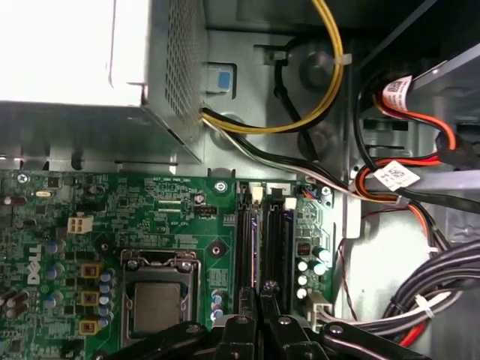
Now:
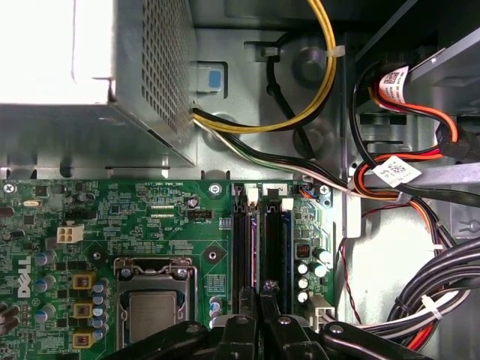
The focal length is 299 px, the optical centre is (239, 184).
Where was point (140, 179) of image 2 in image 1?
[148, 174]
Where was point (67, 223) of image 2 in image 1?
[78, 214]
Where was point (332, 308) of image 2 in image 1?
[330, 305]
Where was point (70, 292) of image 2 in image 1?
[78, 281]
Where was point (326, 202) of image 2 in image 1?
[327, 203]
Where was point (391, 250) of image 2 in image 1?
[389, 252]
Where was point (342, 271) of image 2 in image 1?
[340, 270]
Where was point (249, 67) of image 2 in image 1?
[257, 70]
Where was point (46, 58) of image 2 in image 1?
[87, 64]
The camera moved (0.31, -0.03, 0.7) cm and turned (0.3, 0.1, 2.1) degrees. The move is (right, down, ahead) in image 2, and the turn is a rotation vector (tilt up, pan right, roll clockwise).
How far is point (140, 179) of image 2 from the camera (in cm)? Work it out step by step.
Same point in image 1: (148, 174)
Lens distortion: small
With the camera's turn undone = (148, 174) rotated by (-0.3, -0.1, -2.1) degrees = (147, 179)
Parallax in x = 147 - 140 = 7 px, too small to triangulate
Estimated depth ≈ 19.6 cm
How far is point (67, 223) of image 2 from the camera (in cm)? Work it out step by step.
Same point in image 1: (78, 214)
Lens distortion: small
With the camera's turn undone = (78, 214) rotated by (-0.3, -0.1, -2.1) degrees = (78, 222)
Parallax in x = 78 - 67 = 11 px
Pixels from centre = 78 - 239 = -161 px
Depth = (focal length × move right - pixels from centre × move ahead) / parallax = (299 × 0.31 - (-161) × 0.7) / 11 = (92.69 - (-112.7)) / 11 = 205.39 / 11 = 18.7 cm
